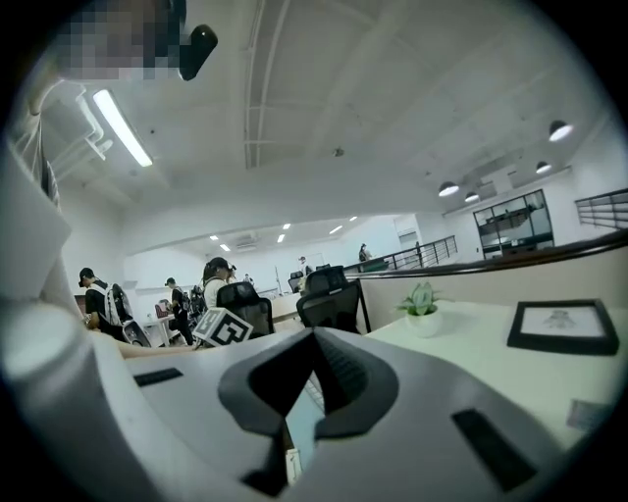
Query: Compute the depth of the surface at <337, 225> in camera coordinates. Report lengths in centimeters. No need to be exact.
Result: The photo places the surface at <337, 225> at a depth of 504 centimeters.
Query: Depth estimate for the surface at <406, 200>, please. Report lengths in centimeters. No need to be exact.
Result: The range from the camera to the surface at <406, 200> is 384 centimeters.
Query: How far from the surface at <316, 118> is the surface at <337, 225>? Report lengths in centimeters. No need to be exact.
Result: The direct distance between the surface at <337, 225> and the surface at <316, 118> works out to 340 centimeters.
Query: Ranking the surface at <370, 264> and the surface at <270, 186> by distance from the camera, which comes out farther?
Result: Between the surface at <270, 186> and the surface at <370, 264>, the one that lies farther from the camera is the surface at <370, 264>.
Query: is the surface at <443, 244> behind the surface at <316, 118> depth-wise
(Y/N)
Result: Y
